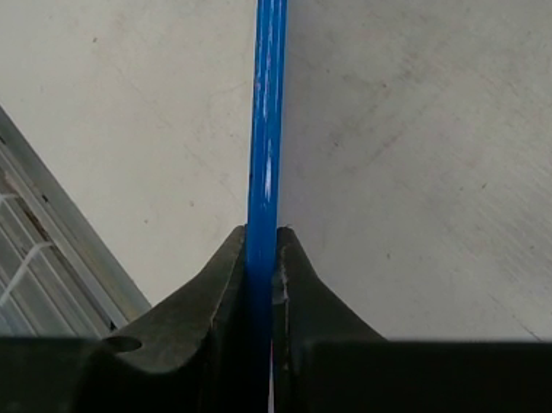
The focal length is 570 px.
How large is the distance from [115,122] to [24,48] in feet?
0.37

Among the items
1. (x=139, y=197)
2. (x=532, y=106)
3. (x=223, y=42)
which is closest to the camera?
(x=532, y=106)

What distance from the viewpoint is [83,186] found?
394 millimetres

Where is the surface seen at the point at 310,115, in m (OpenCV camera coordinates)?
(0.019, -0.050, 0.309)

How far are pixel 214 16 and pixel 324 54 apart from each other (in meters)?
0.08

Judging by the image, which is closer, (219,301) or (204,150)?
(219,301)

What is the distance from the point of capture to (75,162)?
1.305ft

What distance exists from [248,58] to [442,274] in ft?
0.53

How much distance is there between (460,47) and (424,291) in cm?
12.0

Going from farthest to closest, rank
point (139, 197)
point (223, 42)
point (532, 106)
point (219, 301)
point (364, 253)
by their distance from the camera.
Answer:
point (139, 197), point (223, 42), point (364, 253), point (532, 106), point (219, 301)

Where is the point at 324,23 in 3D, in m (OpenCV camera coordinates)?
(0.026, -0.099, 0.304)

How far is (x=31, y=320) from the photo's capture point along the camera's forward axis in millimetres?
426

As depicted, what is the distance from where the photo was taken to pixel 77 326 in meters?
0.40

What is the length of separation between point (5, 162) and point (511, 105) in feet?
1.20

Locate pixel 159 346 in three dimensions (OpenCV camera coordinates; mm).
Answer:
(-15, 18, 75)

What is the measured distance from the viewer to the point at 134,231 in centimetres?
37.2

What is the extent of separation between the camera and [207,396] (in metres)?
0.08

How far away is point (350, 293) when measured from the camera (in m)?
0.30

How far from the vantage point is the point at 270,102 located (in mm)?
118

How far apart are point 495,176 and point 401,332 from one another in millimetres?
90

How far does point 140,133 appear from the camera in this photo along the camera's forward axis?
1.209 feet

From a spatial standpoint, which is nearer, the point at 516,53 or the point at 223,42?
the point at 516,53

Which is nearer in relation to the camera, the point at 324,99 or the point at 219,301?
the point at 219,301
